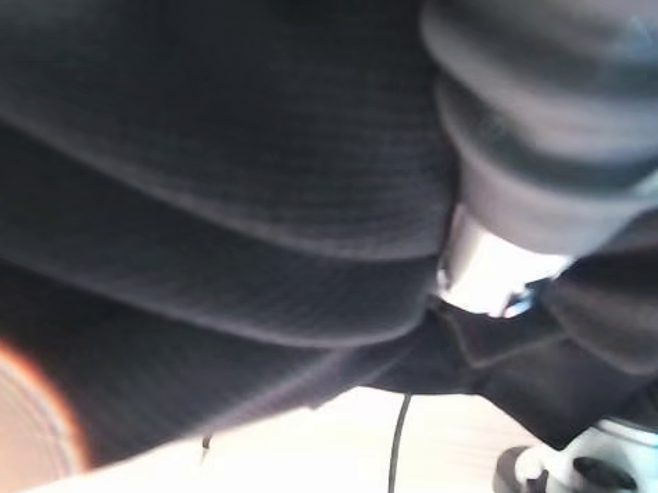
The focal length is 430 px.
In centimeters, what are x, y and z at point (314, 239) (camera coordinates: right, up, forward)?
(-0.2, 0.1, 7.2)

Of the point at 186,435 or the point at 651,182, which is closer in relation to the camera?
the point at 651,182

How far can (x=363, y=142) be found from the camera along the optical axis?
6.7cm

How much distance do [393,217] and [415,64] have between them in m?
0.025

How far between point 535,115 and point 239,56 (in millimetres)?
44

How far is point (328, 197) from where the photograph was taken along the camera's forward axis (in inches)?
2.80

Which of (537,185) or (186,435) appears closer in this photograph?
(537,185)

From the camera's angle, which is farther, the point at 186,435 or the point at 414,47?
the point at 186,435

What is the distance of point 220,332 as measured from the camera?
0.084 m

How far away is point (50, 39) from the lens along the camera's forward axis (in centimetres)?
6.0

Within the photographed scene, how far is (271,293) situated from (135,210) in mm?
25

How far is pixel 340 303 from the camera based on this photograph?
0.083 meters

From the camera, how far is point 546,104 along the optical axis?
0.054m

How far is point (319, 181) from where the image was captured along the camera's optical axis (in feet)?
0.231

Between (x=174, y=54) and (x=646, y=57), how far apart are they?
6.3cm

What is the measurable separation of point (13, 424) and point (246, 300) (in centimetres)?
4.8

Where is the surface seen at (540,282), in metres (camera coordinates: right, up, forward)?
(0.045, -0.008, 0.089)

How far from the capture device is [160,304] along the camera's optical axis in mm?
73

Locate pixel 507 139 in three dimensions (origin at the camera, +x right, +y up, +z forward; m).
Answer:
(0.026, 0.016, 0.062)

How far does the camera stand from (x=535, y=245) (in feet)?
0.245
